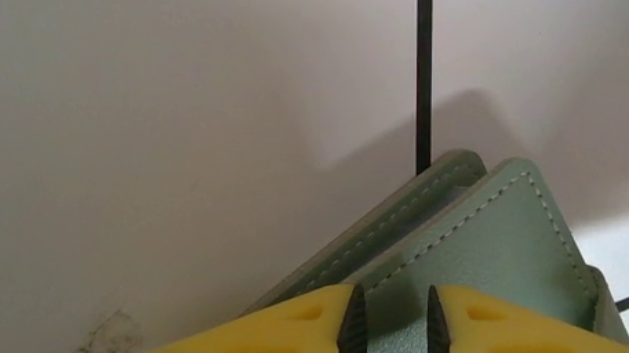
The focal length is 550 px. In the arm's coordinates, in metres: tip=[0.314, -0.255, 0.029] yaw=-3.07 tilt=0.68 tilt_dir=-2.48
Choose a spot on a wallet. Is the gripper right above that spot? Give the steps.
Wallet: pixel (469, 225)
Going straight down, the gripper lands at: (384, 302)
Gap right in the image ≈ 0.018 m
Gap up in the image ≈ 0.012 m
Image right, in the arm's axes = (cos(yaw), sin(yaw)) = (cos(-3.07), sin(-3.07)) = (-0.997, -0.072)
Image up, in the arm's axes = (-sin(yaw), cos(yaw)) = (0.072, -0.997)
Move = gap right · image right + gap up · image up = 0.018 · (-0.997, -0.072) + 0.012 · (0.072, -0.997) = (-0.017, -0.013) m
Target = tip + move = (0.314, -0.255) + (-0.017, -0.013) = (0.297, -0.268) m
Length of the move = √((-0.017)² + (-0.013)²) = 0.021 m
Lined up (within 0.02 m)? 0.021 ≥ 0.02, so no
